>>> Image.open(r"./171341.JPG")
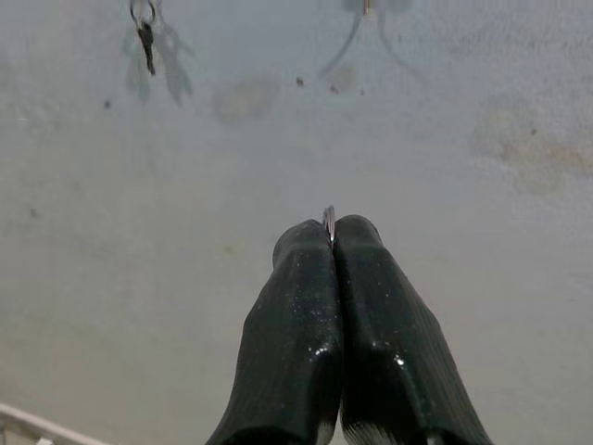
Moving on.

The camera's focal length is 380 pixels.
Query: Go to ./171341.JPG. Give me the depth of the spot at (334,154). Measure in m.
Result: It's 0.384 meters away.
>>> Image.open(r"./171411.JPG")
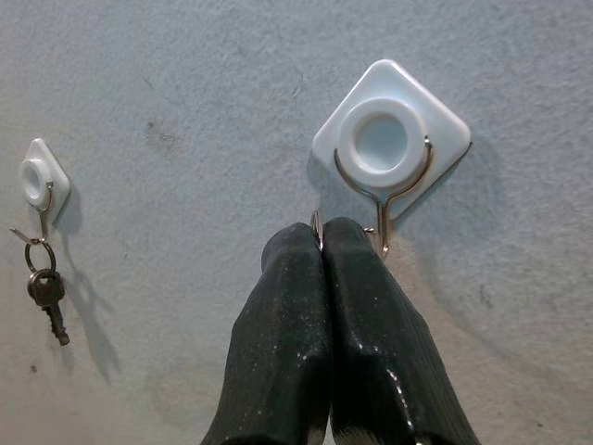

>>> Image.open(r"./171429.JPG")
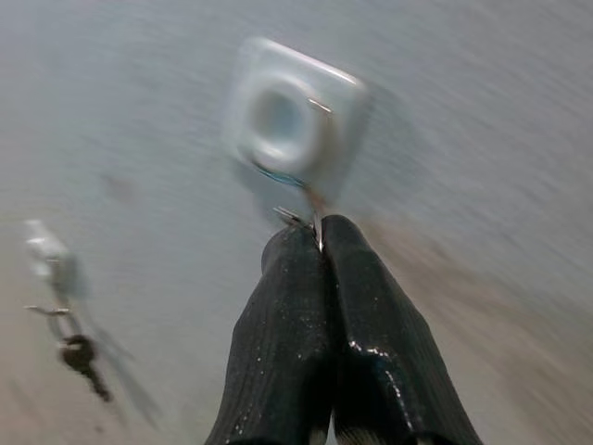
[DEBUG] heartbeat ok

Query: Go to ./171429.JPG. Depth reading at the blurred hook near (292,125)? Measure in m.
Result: Its depth is about 0.115 meters.
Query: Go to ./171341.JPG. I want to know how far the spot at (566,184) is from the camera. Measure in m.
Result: 0.324 meters from the camera.
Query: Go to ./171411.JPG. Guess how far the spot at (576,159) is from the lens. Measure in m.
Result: Depth: 0.101 meters.
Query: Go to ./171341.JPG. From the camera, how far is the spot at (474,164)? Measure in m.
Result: The camera is 0.342 meters from the spot at (474,164).
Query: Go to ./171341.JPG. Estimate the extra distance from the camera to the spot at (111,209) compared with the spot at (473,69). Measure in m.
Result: Roughly 0.197 meters farther from the camera.
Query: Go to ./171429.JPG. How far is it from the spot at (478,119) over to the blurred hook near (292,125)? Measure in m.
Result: About 0.052 meters, straight-line.
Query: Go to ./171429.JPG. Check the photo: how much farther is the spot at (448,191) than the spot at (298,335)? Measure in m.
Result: It's 0.044 meters deeper.
